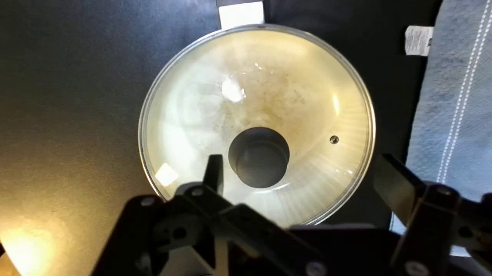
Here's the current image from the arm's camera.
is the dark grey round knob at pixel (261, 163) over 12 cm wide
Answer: Nope.
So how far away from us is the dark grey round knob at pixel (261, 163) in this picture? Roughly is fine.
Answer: 11 in.
